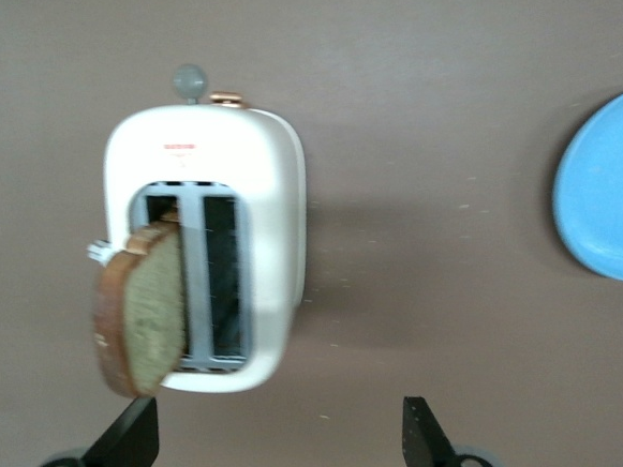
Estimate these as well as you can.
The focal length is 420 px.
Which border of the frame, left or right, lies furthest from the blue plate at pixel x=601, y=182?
left
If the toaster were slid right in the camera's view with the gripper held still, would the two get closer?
yes
